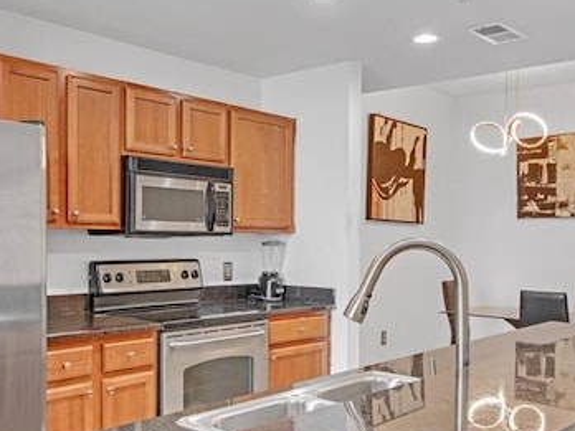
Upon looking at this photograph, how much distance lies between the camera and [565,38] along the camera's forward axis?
12.6 feet

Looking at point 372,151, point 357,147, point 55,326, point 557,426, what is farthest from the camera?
point 372,151

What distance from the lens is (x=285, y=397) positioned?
5.23 feet

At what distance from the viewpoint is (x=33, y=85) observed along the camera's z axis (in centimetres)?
318

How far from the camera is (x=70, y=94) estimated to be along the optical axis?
333 centimetres

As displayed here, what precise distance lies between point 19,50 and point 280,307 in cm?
206

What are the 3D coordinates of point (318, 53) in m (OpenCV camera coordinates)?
(0.18, -0.98, 4.16)

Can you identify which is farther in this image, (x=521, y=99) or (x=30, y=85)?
(x=521, y=99)

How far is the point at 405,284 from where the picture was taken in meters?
6.20

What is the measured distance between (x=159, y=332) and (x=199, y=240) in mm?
1162

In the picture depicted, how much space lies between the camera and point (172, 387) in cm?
331

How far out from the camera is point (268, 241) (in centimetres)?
471

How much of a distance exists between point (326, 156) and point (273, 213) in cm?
52

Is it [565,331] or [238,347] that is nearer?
[565,331]

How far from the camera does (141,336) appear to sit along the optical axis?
3.20 m

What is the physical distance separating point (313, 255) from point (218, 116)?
1125mm

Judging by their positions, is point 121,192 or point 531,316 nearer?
point 121,192

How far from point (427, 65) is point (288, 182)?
3.85 feet

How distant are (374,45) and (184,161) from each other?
1.30 meters

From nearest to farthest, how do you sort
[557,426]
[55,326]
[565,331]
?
[557,426] < [565,331] < [55,326]

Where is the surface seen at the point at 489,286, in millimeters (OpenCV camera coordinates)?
(2030, 722, 6831)

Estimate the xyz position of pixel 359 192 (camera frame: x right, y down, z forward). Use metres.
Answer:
(0.46, -0.15, 4.41)

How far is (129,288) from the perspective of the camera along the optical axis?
150 inches
